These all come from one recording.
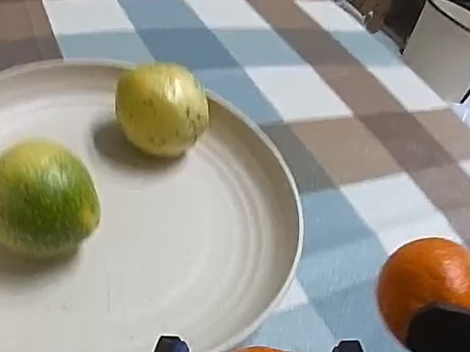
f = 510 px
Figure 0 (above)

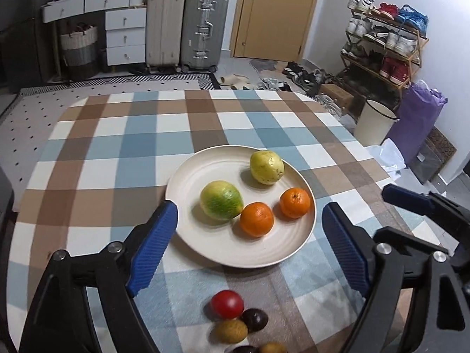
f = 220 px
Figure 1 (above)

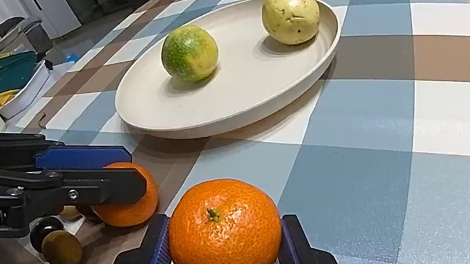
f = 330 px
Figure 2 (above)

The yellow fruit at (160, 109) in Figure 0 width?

49 mm

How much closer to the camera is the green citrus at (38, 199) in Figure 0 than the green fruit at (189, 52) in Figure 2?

70 mm

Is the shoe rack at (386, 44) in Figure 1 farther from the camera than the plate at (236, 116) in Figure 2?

yep

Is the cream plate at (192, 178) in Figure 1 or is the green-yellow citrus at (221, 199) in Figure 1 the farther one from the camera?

the cream plate

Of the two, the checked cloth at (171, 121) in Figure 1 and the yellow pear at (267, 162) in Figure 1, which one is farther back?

the checked cloth

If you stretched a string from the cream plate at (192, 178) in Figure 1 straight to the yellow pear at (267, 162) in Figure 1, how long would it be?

108 mm

